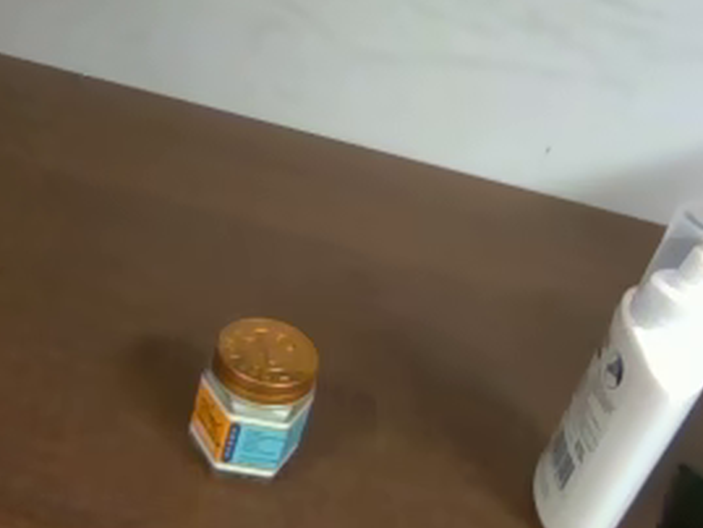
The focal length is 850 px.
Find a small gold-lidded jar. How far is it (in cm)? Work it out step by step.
Location: (254, 398)
Edge pixels: (231, 471), (278, 321)
Span in pixels = √((278 - 231)² + (471 - 321)²) = 157 px
Physical span ≈ 5.8 cm
Distance = focal length · physical span / span in pixels = 850 · 5.8 / 157 = 31.4 cm
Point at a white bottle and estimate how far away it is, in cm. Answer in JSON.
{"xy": [649, 372], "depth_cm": 28.1}
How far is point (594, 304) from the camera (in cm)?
49.7
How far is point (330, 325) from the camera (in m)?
0.425
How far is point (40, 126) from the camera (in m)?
0.549
